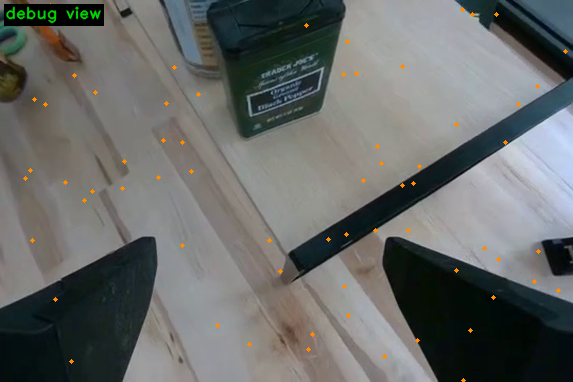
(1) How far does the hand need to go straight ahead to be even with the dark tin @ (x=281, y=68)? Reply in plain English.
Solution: About 0.082 meters.
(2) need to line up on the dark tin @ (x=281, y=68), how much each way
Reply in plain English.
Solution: 0.010 meters to the right and 0.054 meters up, roughly.
